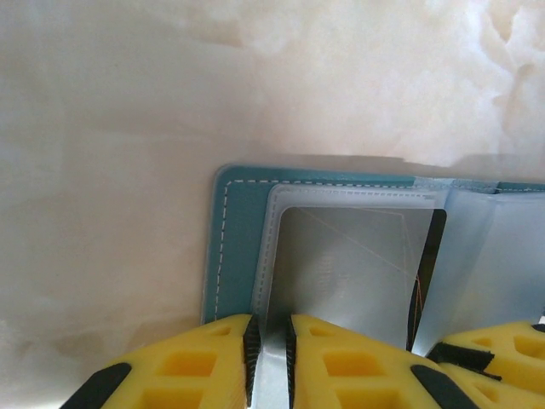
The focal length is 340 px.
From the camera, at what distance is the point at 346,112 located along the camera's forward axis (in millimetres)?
86

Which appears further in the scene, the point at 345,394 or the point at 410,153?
the point at 410,153

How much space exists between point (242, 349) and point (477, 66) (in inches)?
4.08

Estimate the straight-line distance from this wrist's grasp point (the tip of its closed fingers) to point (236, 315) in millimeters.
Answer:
13

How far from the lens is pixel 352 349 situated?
70 millimetres

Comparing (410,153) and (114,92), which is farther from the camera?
(410,153)

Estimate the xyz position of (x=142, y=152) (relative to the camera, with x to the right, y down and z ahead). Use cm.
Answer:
(-2.6, -1.1, 6.9)

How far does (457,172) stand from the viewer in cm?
11.1

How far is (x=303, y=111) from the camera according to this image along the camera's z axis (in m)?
0.080

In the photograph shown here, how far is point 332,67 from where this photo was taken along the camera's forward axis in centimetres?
8.0

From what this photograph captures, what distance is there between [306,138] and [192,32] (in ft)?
0.114

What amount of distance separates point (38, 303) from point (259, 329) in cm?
5.3

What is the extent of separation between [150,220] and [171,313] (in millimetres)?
26

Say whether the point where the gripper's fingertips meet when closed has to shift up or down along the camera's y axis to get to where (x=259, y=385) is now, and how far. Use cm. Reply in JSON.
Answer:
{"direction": "down", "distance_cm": 1.8}

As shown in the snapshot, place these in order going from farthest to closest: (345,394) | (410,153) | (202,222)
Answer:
1. (410,153)
2. (202,222)
3. (345,394)

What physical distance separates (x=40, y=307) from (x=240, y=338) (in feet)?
0.142

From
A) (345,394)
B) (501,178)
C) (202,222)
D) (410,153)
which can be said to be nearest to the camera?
(345,394)

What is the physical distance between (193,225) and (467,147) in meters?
0.092

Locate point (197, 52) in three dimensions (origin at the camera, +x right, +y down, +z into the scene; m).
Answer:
(-0.014, -0.031, 0.067)

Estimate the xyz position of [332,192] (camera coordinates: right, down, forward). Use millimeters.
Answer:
(17, -4, 87)

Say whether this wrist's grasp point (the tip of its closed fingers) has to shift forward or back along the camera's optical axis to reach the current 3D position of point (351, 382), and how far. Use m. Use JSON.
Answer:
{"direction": "back", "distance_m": 0.035}

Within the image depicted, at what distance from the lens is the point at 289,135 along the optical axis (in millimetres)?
81

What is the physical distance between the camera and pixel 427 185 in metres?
0.099

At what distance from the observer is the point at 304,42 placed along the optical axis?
0.245 ft

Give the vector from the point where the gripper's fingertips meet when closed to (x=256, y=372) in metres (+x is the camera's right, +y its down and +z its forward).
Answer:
(-0.004, 0.013, 0.002)

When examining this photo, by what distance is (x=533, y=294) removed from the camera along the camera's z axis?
13.9 centimetres

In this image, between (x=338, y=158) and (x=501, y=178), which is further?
(x=501, y=178)
